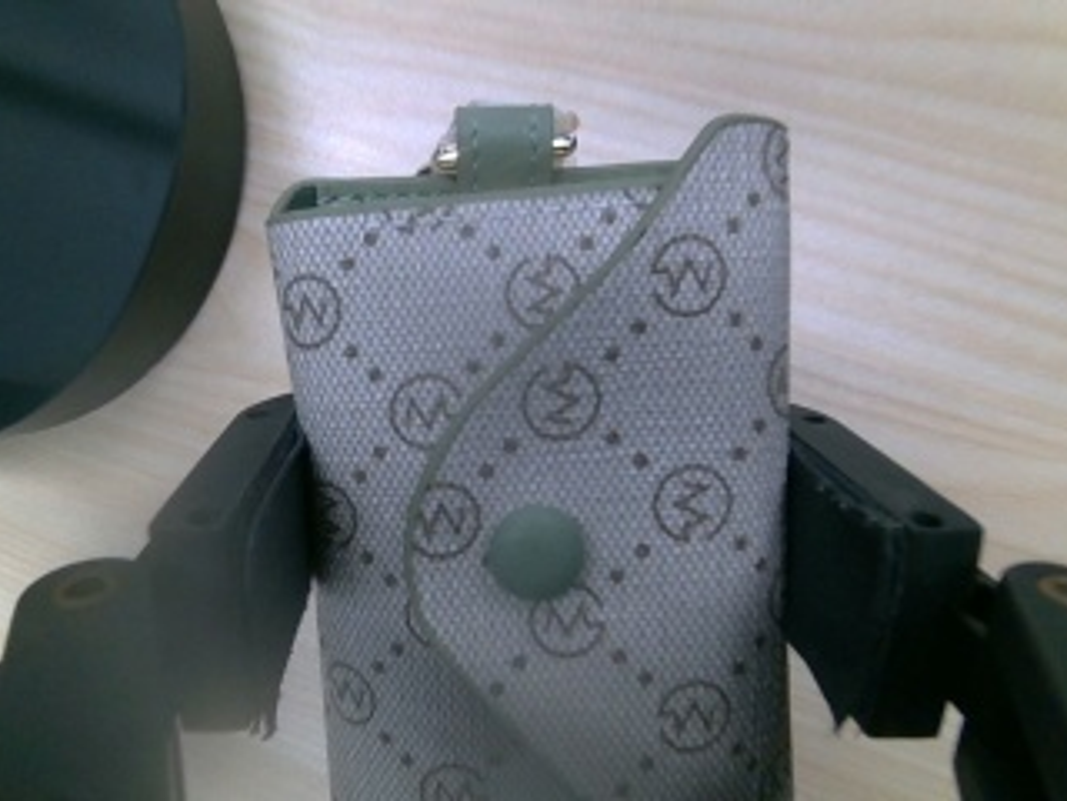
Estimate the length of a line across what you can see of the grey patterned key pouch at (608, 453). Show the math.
True size ≈ 5.2 cm
Endpoints: (315, 453), (785, 453)
Apparent size = 785 - 315 = 470 px
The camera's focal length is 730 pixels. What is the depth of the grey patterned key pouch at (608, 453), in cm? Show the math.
Distance = focal length · true size / apparent size = 730 · 5.2 / 470 = 8.1 cm
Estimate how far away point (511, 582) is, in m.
0.08
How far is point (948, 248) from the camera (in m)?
0.16
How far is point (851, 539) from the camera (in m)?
0.07
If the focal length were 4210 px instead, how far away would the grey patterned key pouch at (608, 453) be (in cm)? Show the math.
Distance = focal length · true size / apparent size = 4210 · 5.2 / 470 = 46.6 cm
